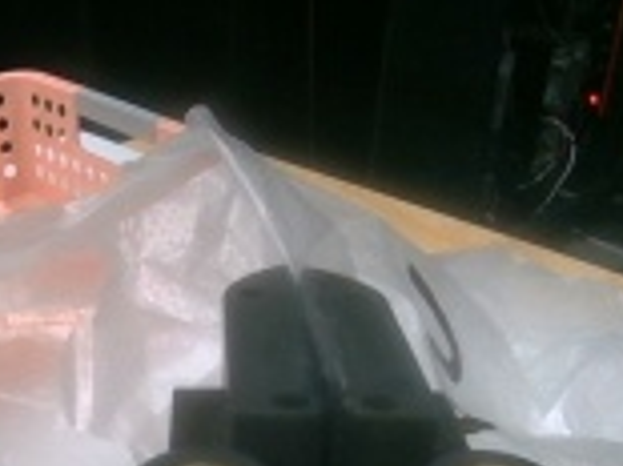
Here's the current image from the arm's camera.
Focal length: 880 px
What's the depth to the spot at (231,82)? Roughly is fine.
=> Approx. 1.5 m
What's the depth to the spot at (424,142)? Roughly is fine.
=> Approx. 1.7 m
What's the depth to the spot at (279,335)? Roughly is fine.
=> Approx. 0.1 m
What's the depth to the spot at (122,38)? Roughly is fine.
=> Approx. 1.6 m
